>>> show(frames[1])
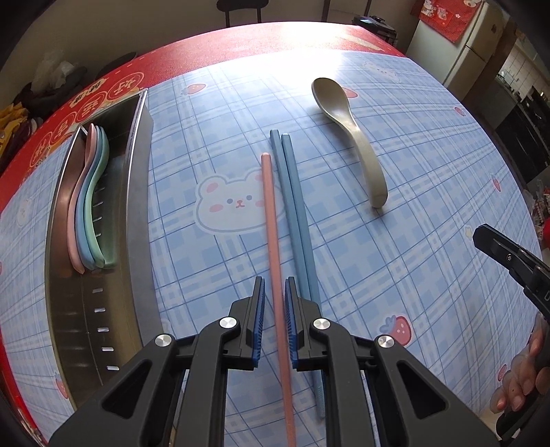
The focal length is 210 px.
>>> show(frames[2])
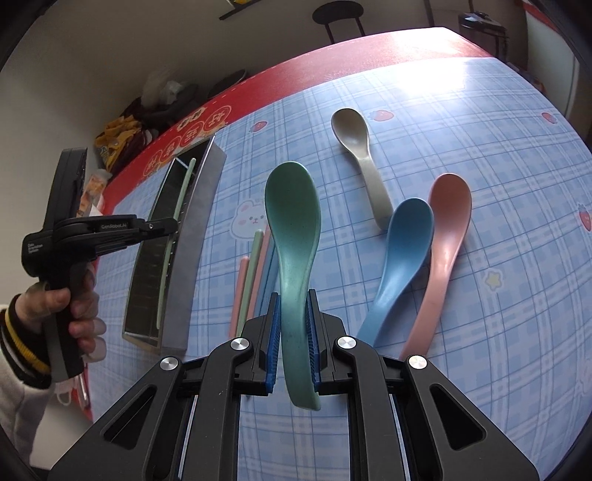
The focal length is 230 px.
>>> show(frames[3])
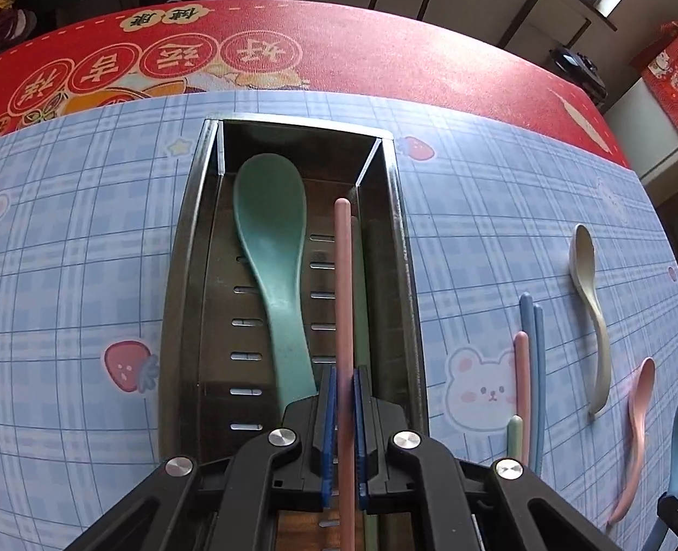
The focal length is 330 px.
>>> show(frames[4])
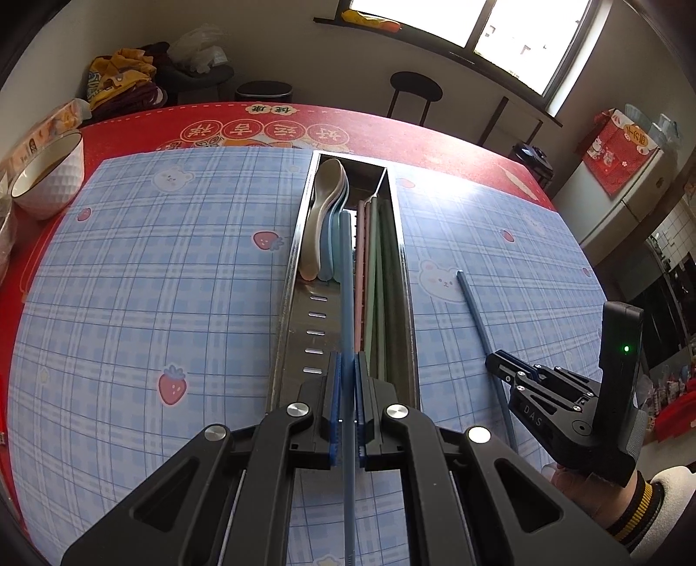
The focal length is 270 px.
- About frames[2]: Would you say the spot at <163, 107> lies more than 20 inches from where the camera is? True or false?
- true
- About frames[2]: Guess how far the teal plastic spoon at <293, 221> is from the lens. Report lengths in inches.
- 4.9 inches
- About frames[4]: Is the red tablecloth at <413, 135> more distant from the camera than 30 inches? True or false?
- false
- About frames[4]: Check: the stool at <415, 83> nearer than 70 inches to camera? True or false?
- true
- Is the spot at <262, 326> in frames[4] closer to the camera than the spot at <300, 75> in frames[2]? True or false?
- true
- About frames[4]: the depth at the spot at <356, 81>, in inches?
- 36.8 inches
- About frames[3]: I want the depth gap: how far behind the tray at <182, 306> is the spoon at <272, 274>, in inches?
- 1.6 inches
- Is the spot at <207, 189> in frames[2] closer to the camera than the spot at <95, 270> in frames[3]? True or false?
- false
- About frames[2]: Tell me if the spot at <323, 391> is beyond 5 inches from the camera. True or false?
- false
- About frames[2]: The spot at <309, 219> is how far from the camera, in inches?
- 4.8 inches
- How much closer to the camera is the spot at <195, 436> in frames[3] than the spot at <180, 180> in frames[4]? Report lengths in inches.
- 5.8 inches
